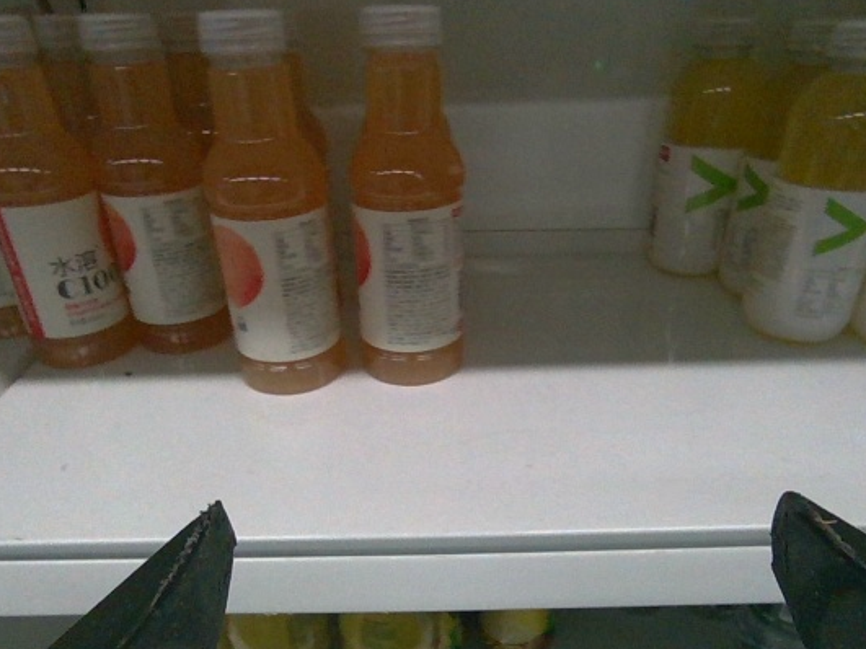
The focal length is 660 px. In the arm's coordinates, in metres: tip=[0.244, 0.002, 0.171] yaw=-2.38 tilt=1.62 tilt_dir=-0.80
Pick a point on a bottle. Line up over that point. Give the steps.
Bottle: pixel (832, 189)
Spot straight below the gripper: below the image
Gap right in the image ≈ 0.221 m
Gap up in the image ≈ 0.312 m
Image right, in the arm's axes = (cos(yaw), sin(yaw)) = (cos(-2.38), sin(-2.38)) = (-0.724, -0.690)
Image up, in the arm's axes = (-sin(yaw), cos(yaw)) = (0.690, -0.724)
Move = gap right × image right + gap up × image up = 0.221 × (-0.724, -0.690) + 0.312 × (0.690, -0.724) = (0.055, -0.378) m
Goal = tip + move = (0.244, 0.002) + (0.055, -0.378) = (0.299, -0.376) m
Distance to move = √(0.055² + (-0.378)²) = 0.382 m
Lined up before the move (within 0.02 m)? 0.382 ≥ 0.02, so no
